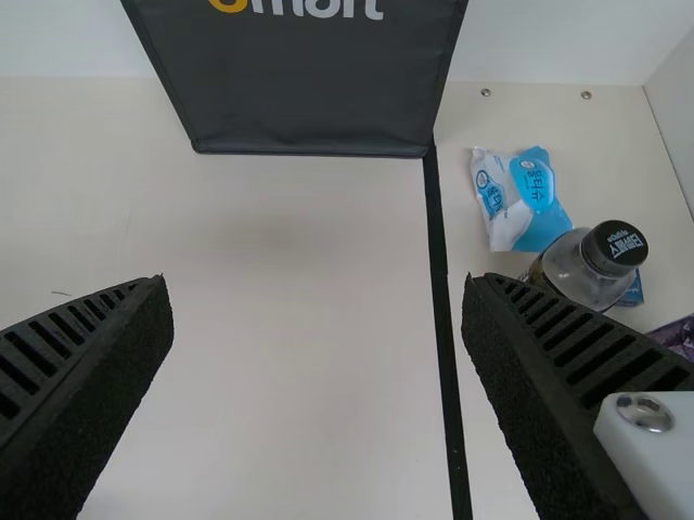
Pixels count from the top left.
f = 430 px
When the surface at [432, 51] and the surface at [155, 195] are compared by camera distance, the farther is the surface at [155, 195].
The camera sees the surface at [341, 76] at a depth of 43 centimeters.
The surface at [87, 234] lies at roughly 49 centimeters from the camera.
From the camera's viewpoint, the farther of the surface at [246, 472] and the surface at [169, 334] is the surface at [246, 472].
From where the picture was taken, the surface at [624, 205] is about 52 centimeters away.
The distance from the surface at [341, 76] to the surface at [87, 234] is 34 centimeters.
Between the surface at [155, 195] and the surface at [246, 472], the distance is 33 centimeters.
